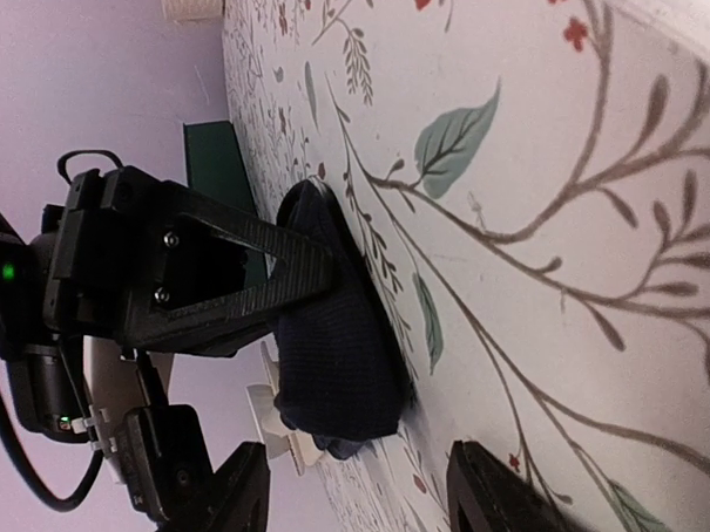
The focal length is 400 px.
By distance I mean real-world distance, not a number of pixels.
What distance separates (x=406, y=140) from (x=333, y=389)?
0.245 feet

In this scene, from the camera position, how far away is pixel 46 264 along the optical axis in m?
0.170

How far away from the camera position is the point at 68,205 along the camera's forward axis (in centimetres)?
13.0

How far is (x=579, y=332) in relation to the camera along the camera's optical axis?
52 mm

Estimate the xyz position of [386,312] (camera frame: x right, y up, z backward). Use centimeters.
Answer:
(1.0, -1.5, -13.0)

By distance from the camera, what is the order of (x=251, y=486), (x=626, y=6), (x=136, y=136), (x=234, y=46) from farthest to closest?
(x=136, y=136) → (x=234, y=46) → (x=251, y=486) → (x=626, y=6)

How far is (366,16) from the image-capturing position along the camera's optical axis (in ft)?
0.298

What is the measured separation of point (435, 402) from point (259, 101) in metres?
0.271

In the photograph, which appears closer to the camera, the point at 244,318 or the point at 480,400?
the point at 480,400

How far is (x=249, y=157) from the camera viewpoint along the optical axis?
466mm

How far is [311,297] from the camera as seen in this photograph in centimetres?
12.6

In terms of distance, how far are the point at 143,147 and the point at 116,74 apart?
0.179m

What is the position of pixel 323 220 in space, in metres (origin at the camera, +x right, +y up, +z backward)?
(-0.012, 0.017, -0.148)

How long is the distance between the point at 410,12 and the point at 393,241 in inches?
2.41

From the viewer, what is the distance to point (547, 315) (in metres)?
0.059

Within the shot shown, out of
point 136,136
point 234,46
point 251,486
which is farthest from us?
point 136,136

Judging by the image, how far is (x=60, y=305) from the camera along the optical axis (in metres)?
0.118

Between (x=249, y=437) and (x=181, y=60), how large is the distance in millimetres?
698

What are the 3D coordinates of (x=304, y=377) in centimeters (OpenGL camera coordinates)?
(-1.5, -3.4, -11.8)

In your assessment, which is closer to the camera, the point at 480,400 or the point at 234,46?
the point at 480,400

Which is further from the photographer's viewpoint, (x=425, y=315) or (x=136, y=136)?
(x=136, y=136)

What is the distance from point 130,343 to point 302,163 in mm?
117

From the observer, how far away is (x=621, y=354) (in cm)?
4.5
